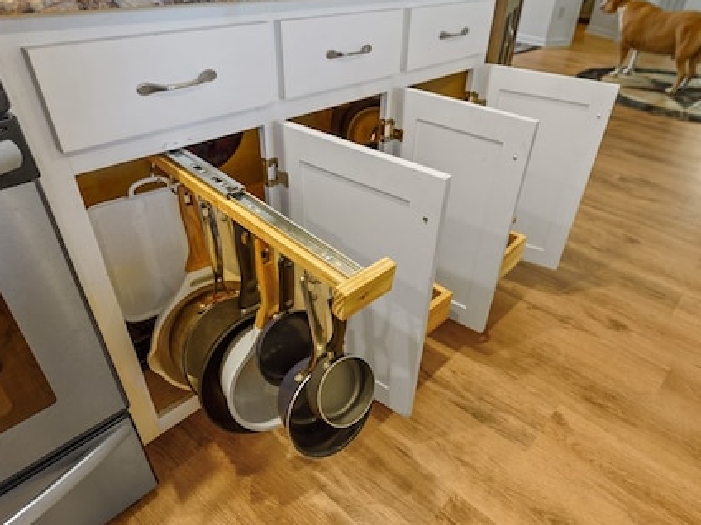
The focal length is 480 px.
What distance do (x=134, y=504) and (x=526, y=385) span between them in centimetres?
100

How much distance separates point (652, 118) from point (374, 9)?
3133 mm

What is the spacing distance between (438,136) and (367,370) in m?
0.62

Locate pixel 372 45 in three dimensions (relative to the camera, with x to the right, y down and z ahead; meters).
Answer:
(0.05, -0.48, 1.05)

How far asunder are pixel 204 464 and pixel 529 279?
124 cm

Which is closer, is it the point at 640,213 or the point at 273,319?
the point at 273,319

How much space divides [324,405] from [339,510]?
0.34 m

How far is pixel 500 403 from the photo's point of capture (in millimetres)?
1242

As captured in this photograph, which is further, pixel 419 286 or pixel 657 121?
pixel 657 121

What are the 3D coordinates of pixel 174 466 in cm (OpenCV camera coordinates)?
(-39, 46, 109)

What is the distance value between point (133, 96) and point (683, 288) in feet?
6.02

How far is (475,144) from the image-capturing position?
1097mm

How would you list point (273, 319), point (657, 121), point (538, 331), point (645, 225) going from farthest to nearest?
point (657, 121) > point (645, 225) > point (538, 331) > point (273, 319)

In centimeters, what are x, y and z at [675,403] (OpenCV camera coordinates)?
(89, 39, 124)

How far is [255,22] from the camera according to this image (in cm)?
82

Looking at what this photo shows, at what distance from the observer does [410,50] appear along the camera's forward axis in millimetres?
1152

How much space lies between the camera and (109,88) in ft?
2.29

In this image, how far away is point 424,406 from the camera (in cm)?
123

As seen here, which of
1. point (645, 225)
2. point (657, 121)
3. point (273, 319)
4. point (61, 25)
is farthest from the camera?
point (657, 121)

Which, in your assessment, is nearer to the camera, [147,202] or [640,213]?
[147,202]

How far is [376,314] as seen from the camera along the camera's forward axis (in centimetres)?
107

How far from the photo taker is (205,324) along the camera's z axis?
0.94 m

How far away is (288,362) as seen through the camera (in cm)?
89
